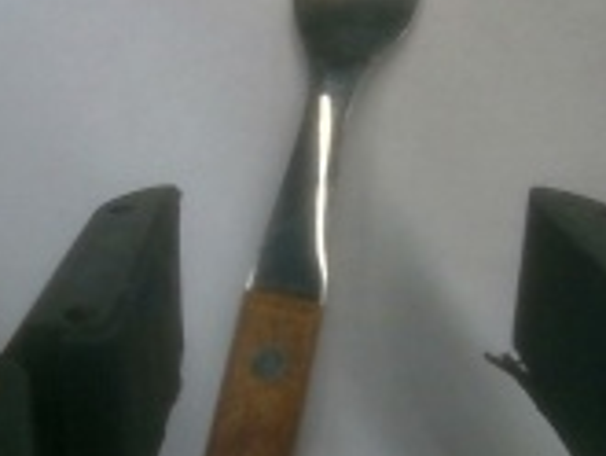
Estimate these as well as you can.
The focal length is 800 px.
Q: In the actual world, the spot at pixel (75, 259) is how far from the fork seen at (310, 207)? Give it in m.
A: They're about 0.064 m apart.
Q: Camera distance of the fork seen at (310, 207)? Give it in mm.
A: The camera is 143 mm from the fork seen at (310, 207).
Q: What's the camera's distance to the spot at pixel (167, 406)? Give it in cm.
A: Roughly 9.5 cm from the viewpoint.
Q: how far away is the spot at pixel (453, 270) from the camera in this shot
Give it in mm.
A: Somewhere near 140 mm.
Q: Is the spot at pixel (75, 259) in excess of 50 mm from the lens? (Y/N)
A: Y
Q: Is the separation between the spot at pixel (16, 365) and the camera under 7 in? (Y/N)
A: Y
